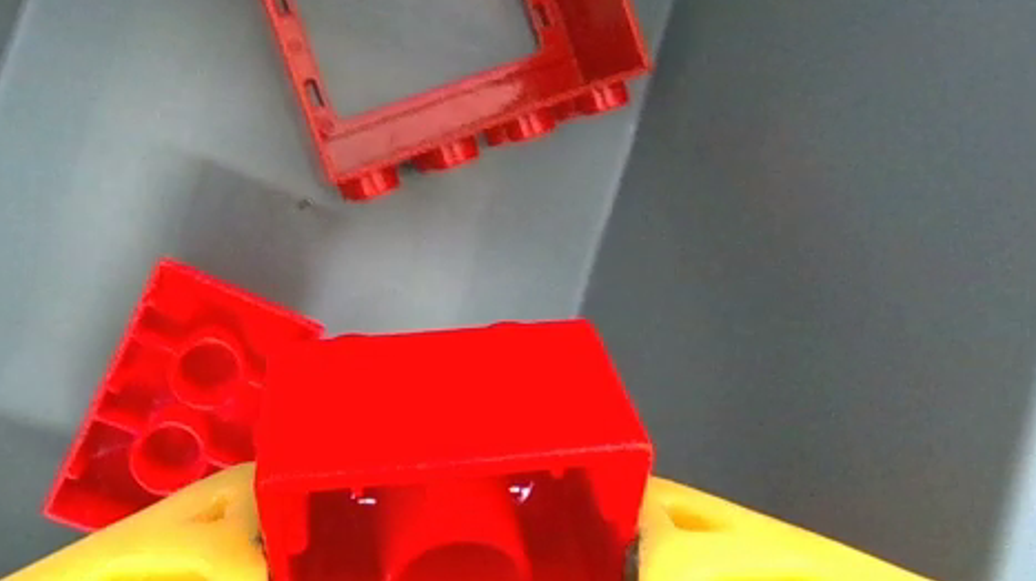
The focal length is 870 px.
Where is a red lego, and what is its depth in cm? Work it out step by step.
Pixel: (440, 429)
Opposite edges: (260, 523), (637, 523)
Apparent size = 637 - 260 = 377 px
Actual size: about 2.9 cm
Depth = focal length * actual size / apparent size = 870 * 2.9 / 377 = 6.7 cm
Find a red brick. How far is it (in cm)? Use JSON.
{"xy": [174, 395], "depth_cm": 15.2}
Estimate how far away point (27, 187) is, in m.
0.168
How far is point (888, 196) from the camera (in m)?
0.115
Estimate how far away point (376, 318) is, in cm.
18.3
